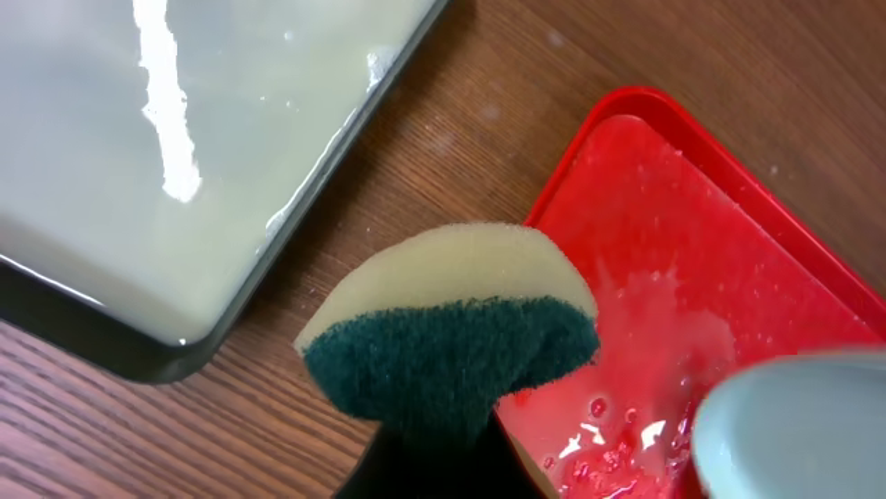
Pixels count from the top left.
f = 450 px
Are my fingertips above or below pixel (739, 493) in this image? Above.
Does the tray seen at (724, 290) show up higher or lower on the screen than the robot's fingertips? Higher.
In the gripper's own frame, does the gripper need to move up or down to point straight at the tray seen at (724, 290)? Down.
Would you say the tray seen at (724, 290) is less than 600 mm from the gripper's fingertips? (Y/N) Y.
